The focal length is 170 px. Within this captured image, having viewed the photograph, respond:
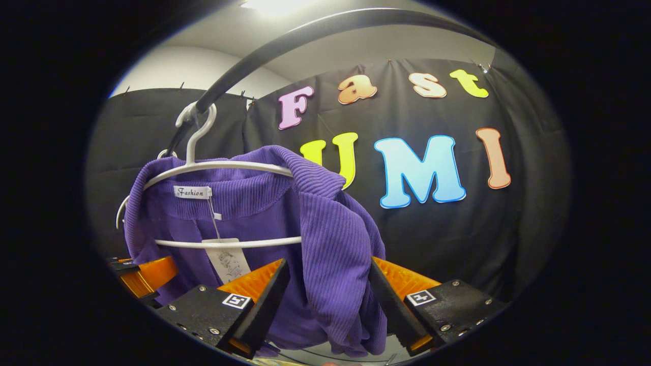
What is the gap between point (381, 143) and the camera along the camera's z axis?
2.256ft

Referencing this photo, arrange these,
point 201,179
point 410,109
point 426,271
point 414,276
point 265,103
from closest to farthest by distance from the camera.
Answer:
point 414,276 → point 201,179 → point 426,271 → point 410,109 → point 265,103

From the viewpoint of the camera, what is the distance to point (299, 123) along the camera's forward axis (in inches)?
37.65

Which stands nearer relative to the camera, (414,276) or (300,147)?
(414,276)

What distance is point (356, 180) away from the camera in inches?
29.57

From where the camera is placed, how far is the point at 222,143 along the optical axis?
0.99 meters

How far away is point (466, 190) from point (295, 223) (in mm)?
734

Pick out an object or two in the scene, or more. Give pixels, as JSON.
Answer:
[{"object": "rail", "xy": [285, 40]}, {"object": "hanger", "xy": [231, 164]}]

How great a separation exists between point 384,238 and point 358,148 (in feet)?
1.61

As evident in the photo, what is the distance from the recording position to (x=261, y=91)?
5.561 ft

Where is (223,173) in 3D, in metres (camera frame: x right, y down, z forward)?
(-0.123, -0.019, 0.165)

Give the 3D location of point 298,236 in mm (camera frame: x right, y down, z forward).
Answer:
(-32, 64, 176)

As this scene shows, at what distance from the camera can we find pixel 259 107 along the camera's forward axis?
1.13m

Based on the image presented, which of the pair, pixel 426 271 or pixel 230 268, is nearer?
pixel 230 268

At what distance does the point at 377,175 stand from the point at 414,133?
11.62 inches

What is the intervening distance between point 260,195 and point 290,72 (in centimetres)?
305.9

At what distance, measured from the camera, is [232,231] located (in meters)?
0.17

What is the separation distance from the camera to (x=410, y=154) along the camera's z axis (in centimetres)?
63.1
